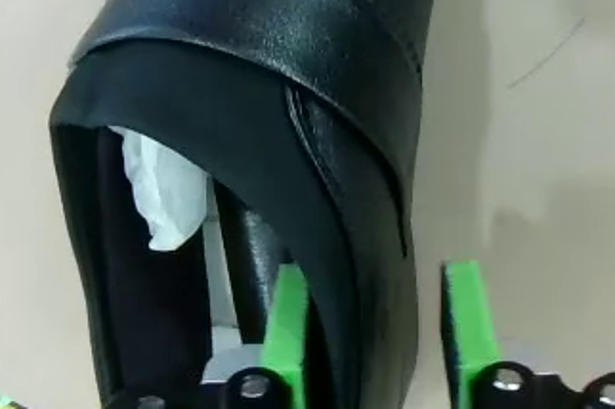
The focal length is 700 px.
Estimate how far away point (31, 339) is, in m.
0.271
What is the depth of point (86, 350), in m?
0.260
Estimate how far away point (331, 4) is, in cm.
12.5
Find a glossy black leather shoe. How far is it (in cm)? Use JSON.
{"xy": [258, 39], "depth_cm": 11.6}
